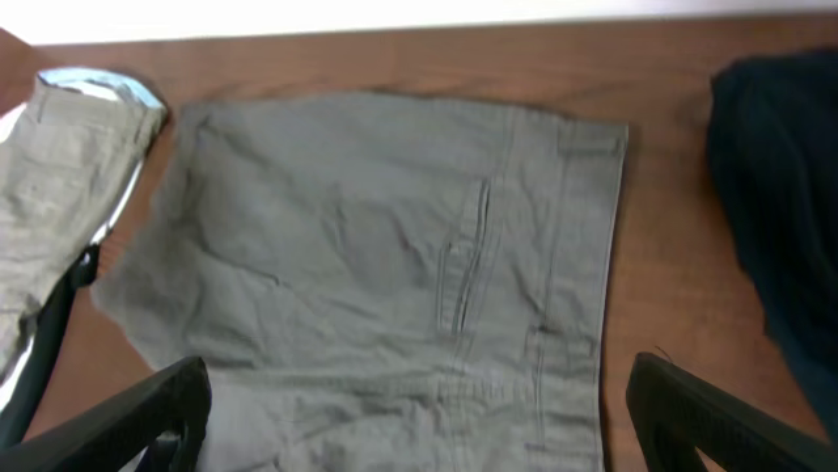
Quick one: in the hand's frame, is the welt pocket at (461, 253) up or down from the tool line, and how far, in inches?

Down 3.7 inches.

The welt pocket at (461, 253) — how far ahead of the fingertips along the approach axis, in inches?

9.9 inches.

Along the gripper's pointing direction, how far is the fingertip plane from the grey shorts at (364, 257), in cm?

27.8 centimeters.

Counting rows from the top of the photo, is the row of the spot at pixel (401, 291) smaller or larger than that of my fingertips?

Smaller.

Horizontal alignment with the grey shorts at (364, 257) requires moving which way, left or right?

Left.

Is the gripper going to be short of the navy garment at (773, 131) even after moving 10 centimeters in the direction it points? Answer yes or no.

Yes.

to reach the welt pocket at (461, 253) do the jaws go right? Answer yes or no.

Yes.

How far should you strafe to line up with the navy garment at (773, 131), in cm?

Right 21.6 centimeters.

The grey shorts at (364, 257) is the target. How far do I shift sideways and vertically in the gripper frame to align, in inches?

Left 1.9 inches; down 4.4 inches.

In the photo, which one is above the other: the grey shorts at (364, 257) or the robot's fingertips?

The grey shorts at (364, 257).

